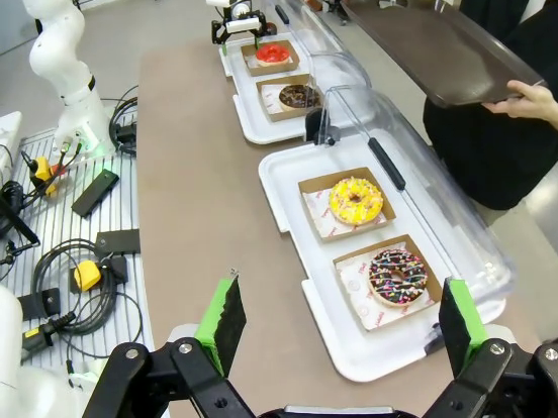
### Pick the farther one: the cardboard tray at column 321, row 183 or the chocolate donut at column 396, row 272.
the cardboard tray

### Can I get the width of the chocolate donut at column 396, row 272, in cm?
9.1 cm

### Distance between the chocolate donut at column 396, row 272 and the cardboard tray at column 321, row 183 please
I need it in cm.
22.4 cm

